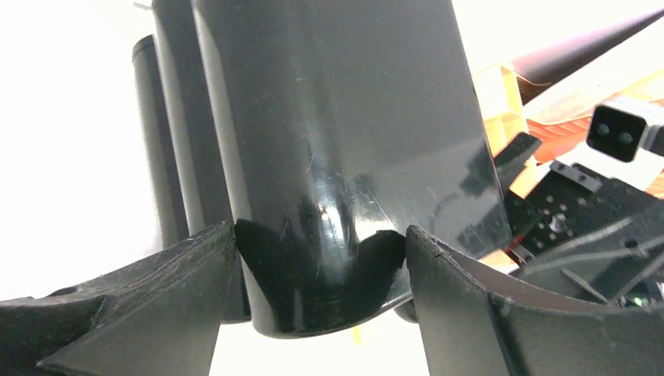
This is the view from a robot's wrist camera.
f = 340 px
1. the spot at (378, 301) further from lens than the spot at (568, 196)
no
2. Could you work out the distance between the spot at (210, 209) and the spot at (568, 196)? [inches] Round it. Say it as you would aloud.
eleven inches
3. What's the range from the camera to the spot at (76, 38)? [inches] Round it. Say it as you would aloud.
ten inches
